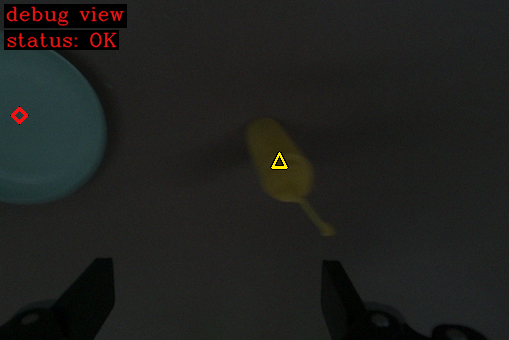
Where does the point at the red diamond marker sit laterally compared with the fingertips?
Left: 10 inches.
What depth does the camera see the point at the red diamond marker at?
16 inches.
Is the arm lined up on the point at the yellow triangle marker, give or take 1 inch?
No.
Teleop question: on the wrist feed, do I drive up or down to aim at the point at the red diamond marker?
Up.
